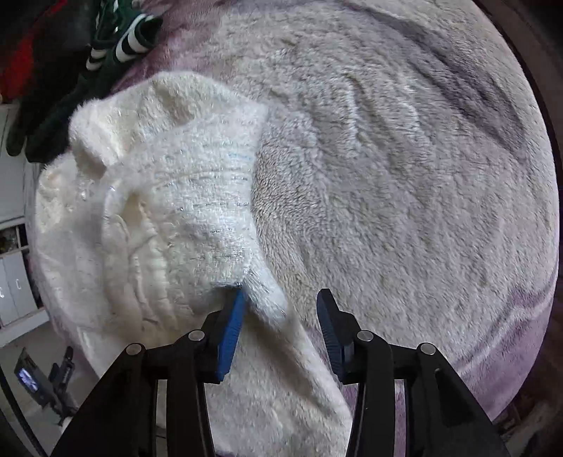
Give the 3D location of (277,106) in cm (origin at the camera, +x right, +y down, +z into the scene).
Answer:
(-0.3, -10.6, 15.0)

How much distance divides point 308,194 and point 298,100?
0.079m

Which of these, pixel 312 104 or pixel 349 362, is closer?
pixel 349 362

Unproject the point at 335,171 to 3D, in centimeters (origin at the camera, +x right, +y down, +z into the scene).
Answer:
(3.9, -4.9, 14.8)

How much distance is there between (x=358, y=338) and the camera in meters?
0.077

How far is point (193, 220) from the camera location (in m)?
0.115

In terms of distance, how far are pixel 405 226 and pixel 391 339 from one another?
0.092m

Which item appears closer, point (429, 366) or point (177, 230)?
point (429, 366)

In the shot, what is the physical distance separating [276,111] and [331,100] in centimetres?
4.5

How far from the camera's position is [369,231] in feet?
0.490

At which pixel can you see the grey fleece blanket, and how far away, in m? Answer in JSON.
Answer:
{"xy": [405, 183], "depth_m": 0.142}

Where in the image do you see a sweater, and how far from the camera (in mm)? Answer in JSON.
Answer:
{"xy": [169, 218], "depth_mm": 116}

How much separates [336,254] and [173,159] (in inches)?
5.00

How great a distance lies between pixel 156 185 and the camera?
0.377ft

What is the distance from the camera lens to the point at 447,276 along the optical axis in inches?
5.82

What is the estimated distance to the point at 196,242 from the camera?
0.117 meters

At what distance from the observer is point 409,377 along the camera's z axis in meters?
0.062

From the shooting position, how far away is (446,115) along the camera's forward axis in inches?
5.08
